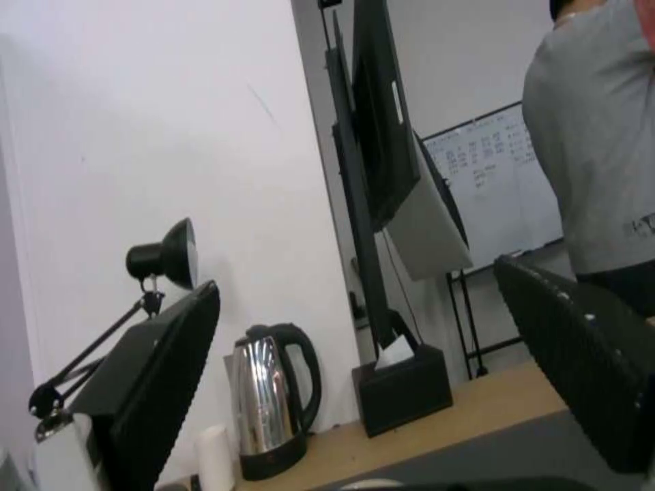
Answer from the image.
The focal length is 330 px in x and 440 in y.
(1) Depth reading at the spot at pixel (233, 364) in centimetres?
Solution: 73.8 cm.
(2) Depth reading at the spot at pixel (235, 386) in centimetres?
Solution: 72.7 cm.
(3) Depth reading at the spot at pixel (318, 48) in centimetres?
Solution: 308.9 cm.
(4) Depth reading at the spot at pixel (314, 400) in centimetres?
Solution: 77.9 cm.
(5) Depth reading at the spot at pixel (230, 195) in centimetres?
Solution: 87.8 cm.
